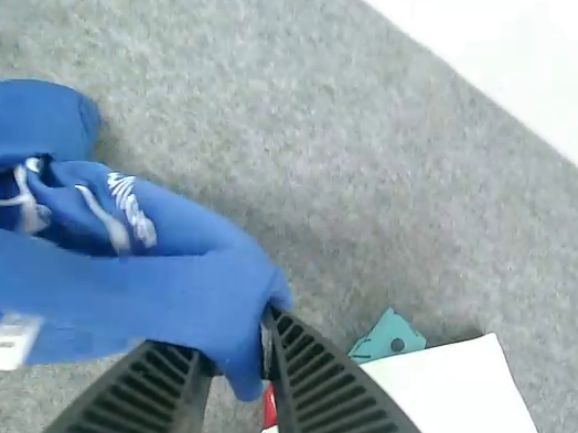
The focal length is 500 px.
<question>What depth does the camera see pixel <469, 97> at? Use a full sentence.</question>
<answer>The camera sees pixel <469, 97> at a depth of 0.456 m.</answer>
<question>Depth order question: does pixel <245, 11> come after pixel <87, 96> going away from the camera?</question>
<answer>yes</answer>
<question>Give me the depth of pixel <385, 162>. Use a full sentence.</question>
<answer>Seen from the camera, pixel <385, 162> lies at a depth of 0.410 m.</answer>
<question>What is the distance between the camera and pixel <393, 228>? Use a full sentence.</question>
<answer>The distance between the lens and pixel <393, 228> is 0.399 m.</answer>
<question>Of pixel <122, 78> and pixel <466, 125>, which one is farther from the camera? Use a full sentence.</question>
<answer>Of pixel <466, 125> and pixel <122, 78>, the one farther from the camera is pixel <466, 125>.</answer>
